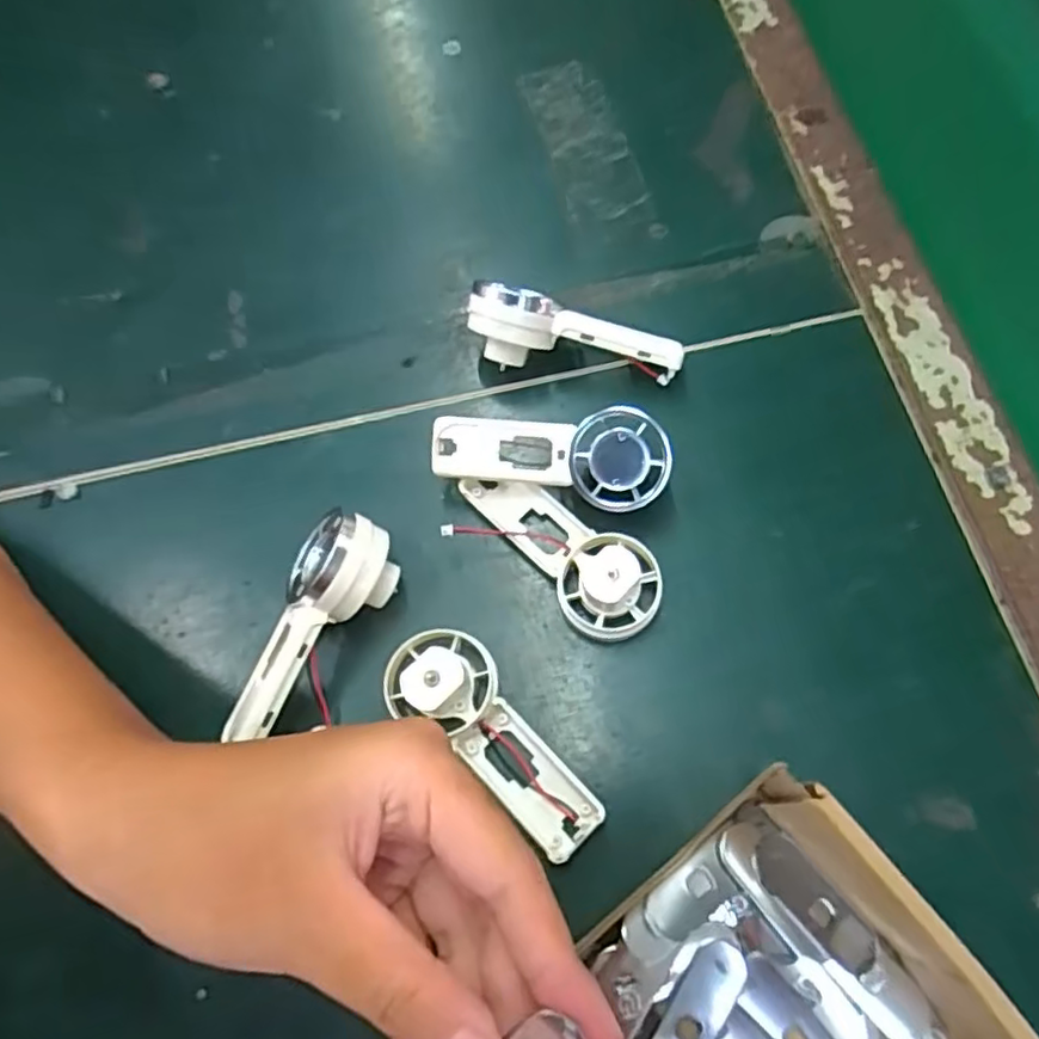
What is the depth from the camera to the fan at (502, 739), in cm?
26.6
